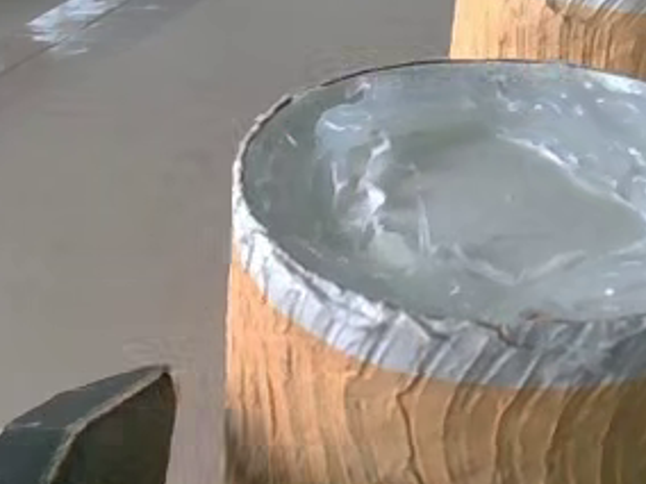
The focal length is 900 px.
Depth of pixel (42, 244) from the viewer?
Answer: I'd estimate 24.6 cm.
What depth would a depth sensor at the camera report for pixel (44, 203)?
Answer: Estimated at 26.6 cm.
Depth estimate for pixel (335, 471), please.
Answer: 7.8 cm, roughly.
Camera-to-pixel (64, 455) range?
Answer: Pixel (64, 455) sits about 7.2 cm away.
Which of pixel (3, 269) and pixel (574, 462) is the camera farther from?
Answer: Pixel (3, 269), by depth.
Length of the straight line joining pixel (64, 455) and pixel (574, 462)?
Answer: 4.1 cm
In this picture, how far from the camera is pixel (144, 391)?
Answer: I'd say 9.2 cm.
